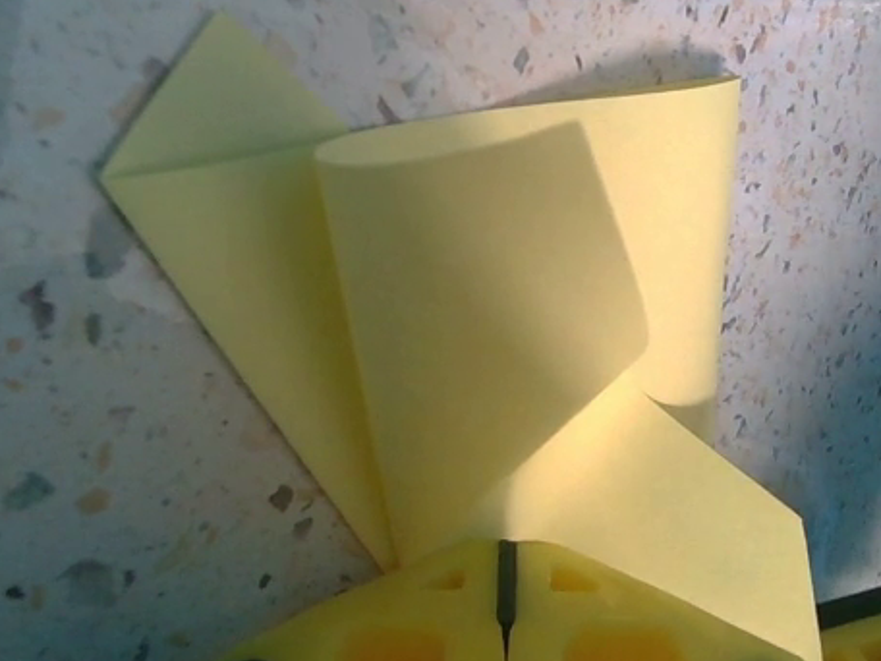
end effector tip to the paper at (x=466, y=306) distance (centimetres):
3.8
